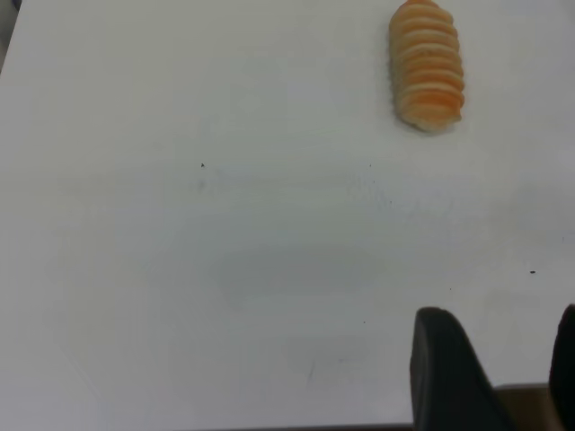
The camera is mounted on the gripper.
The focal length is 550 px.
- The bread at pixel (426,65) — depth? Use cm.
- It's 50.2 centimeters away.
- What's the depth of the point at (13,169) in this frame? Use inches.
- 20.1 inches, roughly.
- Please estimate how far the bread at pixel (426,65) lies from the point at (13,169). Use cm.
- Somewhere around 38.9 centimeters.
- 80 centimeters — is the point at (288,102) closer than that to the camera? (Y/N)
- Y
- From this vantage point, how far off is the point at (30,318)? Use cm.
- 44.7 centimeters, roughly.
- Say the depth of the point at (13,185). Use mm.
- Maybe 502 millimeters.
